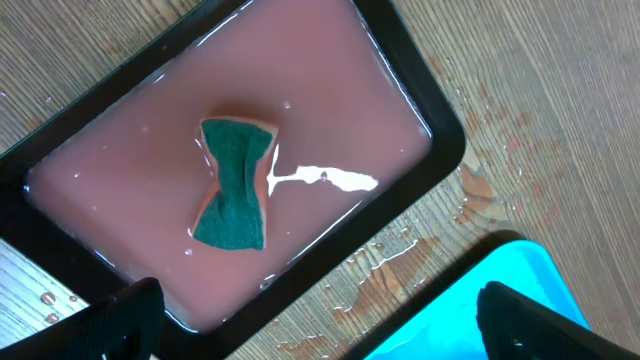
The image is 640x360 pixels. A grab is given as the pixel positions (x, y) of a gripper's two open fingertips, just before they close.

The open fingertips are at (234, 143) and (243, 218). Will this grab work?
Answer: No

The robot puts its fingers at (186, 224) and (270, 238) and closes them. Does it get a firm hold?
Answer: Yes

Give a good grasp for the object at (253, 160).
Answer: [[198, 178], [277, 186]]

